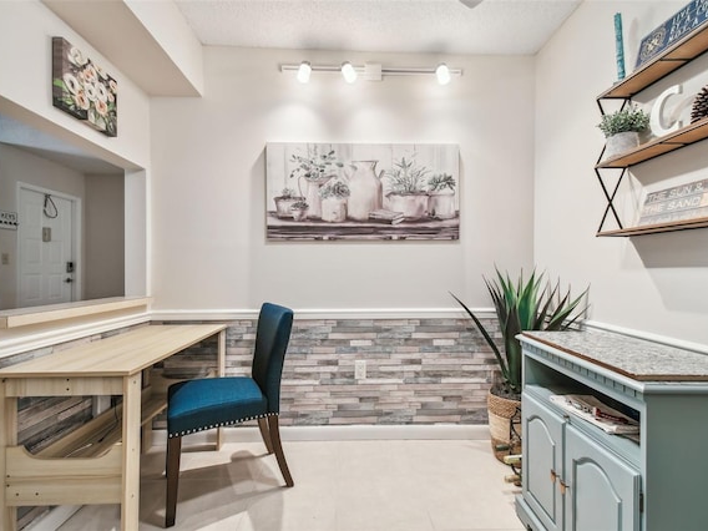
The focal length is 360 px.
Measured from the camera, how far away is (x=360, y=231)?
8.08ft

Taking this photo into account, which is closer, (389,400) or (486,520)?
(486,520)

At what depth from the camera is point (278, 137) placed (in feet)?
8.10

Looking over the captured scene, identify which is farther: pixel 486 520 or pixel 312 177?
pixel 312 177

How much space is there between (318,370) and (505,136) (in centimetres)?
208

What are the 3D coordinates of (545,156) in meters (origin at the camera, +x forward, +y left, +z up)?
(2.39, -1.28, 0.73)

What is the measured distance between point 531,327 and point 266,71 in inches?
93.1

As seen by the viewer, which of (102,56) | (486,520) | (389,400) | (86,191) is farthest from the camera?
(86,191)

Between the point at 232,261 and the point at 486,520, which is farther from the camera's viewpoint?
the point at 232,261

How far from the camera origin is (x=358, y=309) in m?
2.49

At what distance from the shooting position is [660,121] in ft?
4.60

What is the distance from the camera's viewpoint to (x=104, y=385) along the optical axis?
1.40m

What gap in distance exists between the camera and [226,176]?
2.47 metres

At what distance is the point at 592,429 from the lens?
3.96 ft

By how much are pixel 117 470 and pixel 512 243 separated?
249 cm

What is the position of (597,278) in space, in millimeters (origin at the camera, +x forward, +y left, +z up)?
(1889, -1289, -68)

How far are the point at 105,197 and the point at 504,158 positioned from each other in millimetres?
4151

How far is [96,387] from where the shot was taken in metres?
1.40

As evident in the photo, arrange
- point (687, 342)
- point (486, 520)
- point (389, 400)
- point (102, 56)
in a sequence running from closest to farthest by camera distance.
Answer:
1. point (687, 342)
2. point (486, 520)
3. point (102, 56)
4. point (389, 400)

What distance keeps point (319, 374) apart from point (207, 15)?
7.63ft

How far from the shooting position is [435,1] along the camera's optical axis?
202cm

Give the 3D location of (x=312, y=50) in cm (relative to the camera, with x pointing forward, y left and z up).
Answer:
(245, 28, 145)

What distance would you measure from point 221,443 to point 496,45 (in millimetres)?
3191
